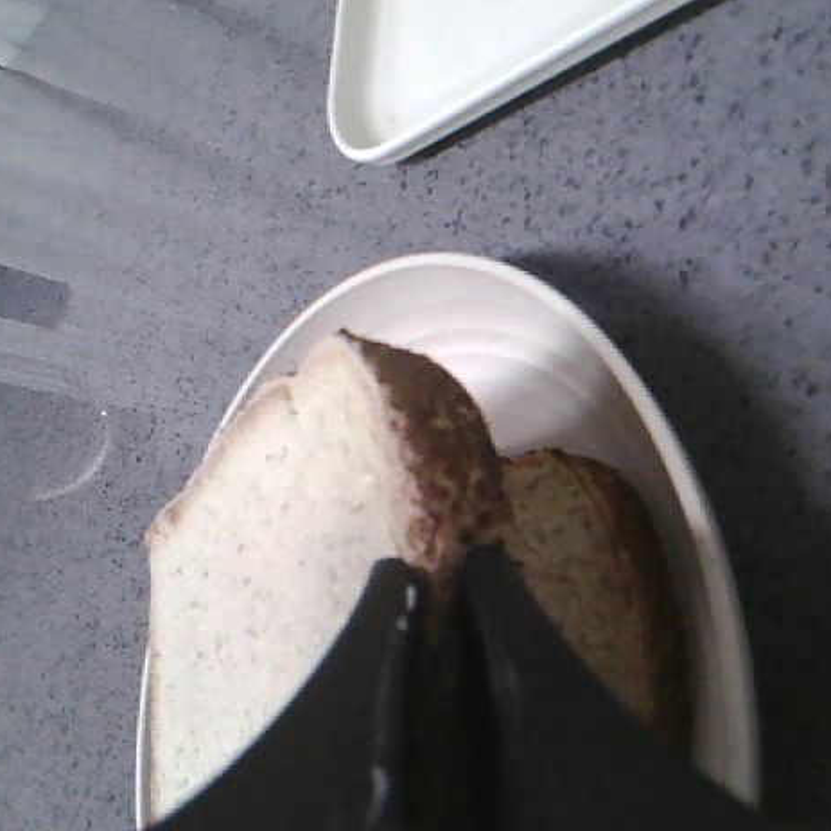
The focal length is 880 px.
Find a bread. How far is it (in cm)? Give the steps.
Pixel: (587, 553)
Edge pixels: (534, 453), (688, 730)
Size in pixels = sqrt((688 - 534)**2 + (730 - 453)**2) = 317 px
True size ~ 5.2 cm
Depth = focal length * true size / size in pixels = 880 * 5.2 / 317 = 14.4 cm
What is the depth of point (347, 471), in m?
0.133
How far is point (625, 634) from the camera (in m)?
0.141
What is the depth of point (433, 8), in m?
0.271
